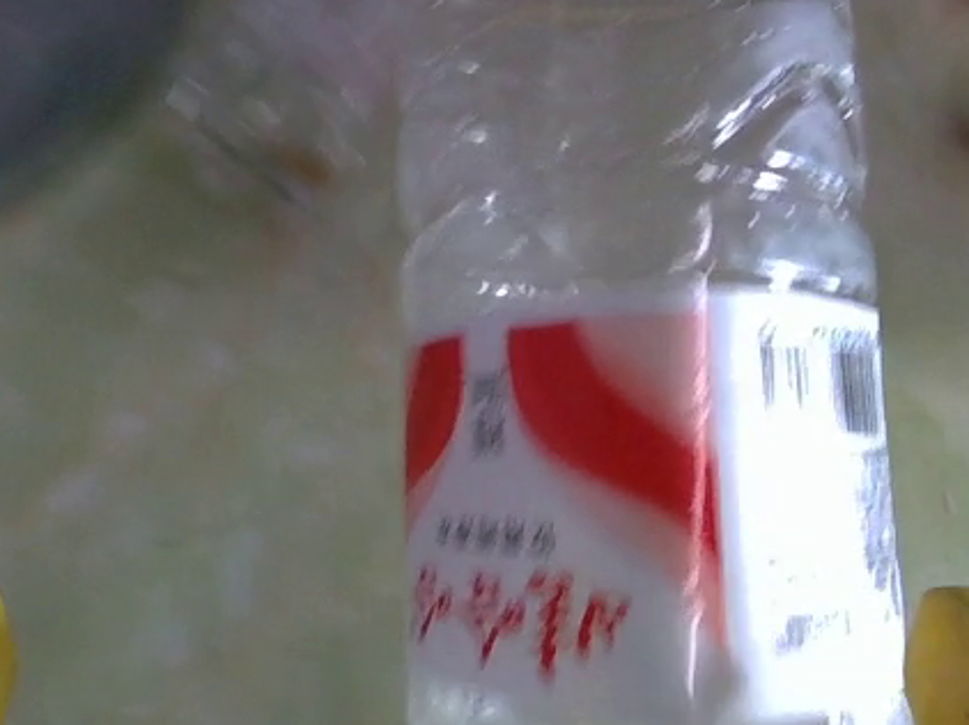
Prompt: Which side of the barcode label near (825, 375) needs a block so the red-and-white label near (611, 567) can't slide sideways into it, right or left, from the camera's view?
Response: left

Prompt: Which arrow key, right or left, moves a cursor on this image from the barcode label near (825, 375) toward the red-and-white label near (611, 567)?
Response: left

